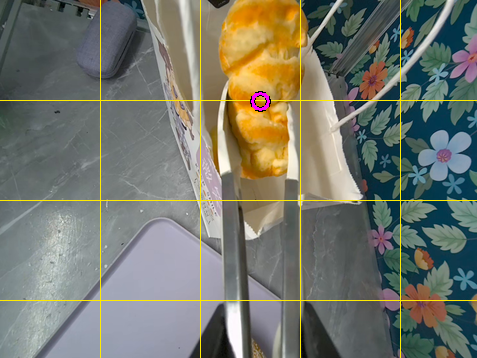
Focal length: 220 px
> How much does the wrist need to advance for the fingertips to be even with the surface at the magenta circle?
60 mm
